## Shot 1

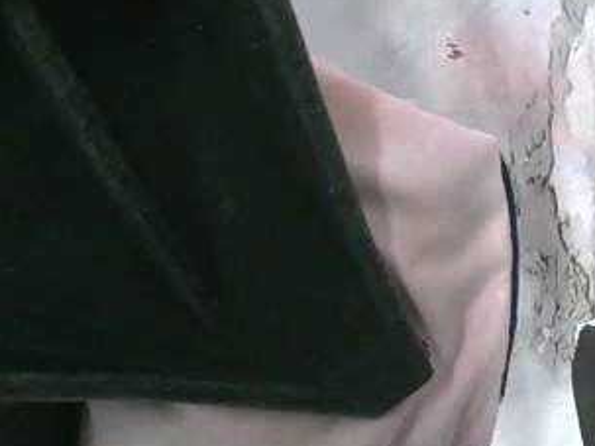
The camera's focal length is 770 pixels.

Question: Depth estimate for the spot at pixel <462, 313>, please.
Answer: 11.8 cm

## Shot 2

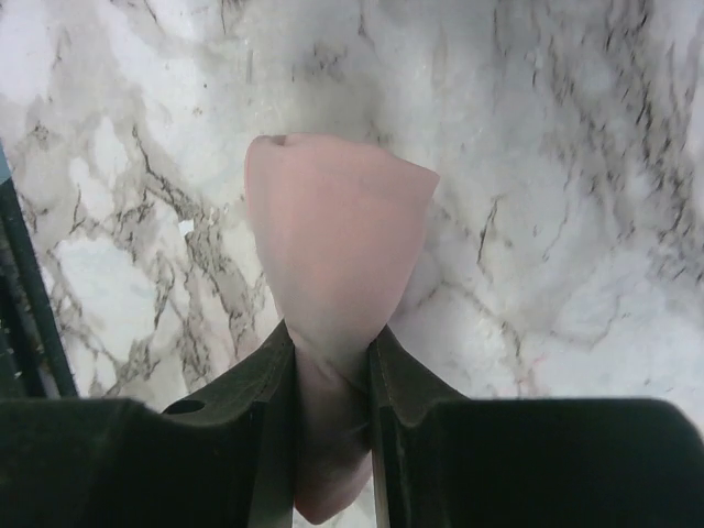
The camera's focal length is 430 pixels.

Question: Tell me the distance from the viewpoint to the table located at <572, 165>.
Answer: 15.7 cm

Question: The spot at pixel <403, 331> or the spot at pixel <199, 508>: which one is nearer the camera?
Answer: The spot at pixel <199, 508>

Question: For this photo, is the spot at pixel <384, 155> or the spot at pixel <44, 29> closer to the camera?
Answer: The spot at pixel <384, 155>

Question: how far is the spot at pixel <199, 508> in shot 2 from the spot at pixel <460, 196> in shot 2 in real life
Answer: 13.7 cm

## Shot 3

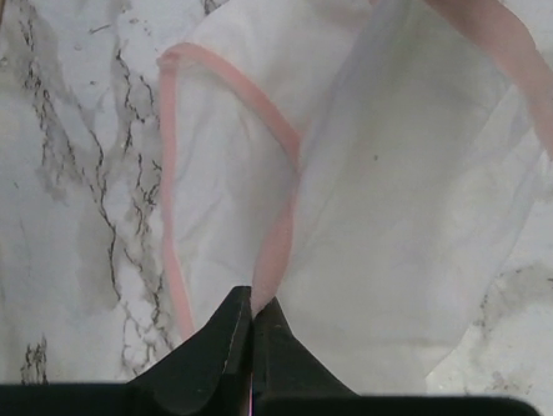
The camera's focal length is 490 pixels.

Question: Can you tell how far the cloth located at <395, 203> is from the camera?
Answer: 19.2 cm

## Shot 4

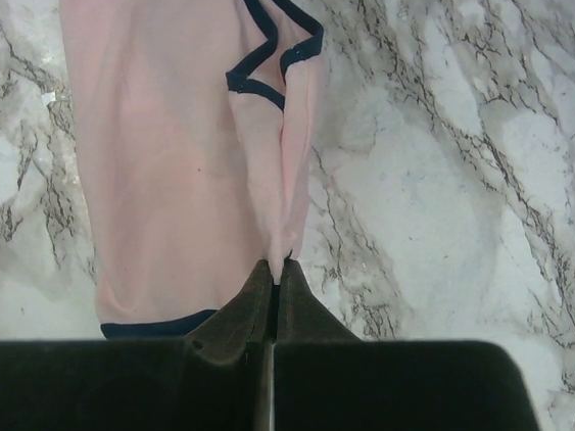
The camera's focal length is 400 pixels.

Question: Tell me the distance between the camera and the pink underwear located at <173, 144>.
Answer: 20.5 cm

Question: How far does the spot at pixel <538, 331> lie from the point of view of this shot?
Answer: 23.5 cm

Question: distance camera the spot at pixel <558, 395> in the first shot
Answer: 19.8 cm

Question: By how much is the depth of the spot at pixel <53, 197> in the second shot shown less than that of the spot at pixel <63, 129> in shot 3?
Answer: 6.4 cm

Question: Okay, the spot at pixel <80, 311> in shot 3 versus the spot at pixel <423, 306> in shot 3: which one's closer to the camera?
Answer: The spot at pixel <423, 306> in shot 3

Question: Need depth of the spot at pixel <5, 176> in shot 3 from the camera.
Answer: 24.8 cm

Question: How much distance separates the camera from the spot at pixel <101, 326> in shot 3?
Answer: 24.6 cm

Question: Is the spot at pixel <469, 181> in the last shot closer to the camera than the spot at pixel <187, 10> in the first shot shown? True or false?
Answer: False

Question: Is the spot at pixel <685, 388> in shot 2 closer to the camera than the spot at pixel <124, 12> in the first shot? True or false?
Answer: False

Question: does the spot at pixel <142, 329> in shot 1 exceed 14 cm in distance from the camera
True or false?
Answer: False

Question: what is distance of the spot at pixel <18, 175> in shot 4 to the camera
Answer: 20.1 cm

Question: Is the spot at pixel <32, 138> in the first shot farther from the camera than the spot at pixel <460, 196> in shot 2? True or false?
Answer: False

